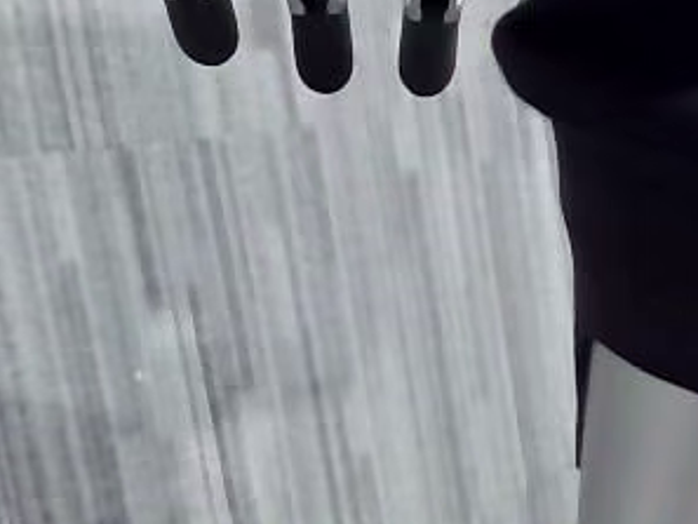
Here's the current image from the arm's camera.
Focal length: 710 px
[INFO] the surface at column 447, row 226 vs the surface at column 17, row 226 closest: surface at column 17, row 226
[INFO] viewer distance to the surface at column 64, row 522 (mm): 658
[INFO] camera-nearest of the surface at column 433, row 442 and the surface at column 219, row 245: surface at column 219, row 245
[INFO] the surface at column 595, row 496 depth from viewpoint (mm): 85
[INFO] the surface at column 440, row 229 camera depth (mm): 802
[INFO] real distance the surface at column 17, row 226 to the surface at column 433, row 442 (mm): 472
